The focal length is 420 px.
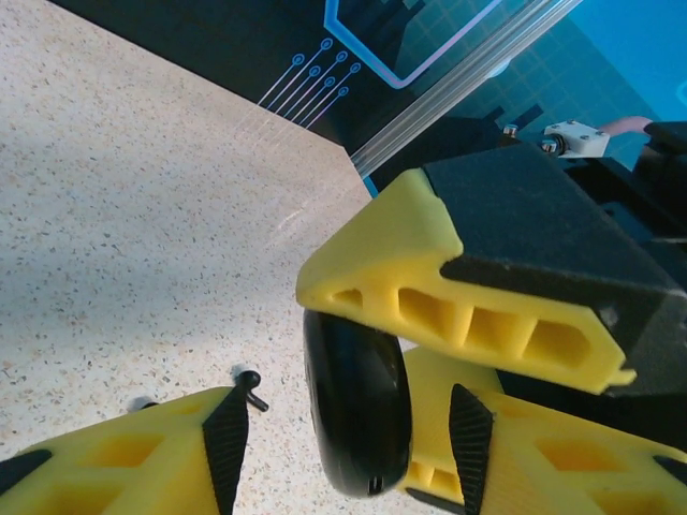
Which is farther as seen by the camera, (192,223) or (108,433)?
(192,223)

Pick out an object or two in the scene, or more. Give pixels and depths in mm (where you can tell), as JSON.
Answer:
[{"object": "tiny black earbud", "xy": [250, 388]}, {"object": "black charging case", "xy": [355, 408], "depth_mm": 84}]

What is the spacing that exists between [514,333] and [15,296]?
24.7 cm

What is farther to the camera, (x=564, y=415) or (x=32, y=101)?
(x=32, y=101)

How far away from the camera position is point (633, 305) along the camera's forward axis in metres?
0.063

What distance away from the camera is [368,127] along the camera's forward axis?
30.03 inches

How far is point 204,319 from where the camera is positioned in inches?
11.95

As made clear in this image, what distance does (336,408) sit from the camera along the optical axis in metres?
0.085

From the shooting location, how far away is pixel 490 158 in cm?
9.3

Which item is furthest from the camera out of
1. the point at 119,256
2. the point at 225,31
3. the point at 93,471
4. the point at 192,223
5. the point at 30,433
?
the point at 225,31

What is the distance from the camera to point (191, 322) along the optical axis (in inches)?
11.55

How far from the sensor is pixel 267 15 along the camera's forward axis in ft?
1.577

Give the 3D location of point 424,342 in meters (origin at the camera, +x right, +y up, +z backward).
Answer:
(0.016, -0.017, -0.083)

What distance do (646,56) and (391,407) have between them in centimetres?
73.3

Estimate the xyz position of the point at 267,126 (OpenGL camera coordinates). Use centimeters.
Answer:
(-10.4, 18.0, -57.5)

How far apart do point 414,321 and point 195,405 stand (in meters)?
0.047

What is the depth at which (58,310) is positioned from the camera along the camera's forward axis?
0.750ft
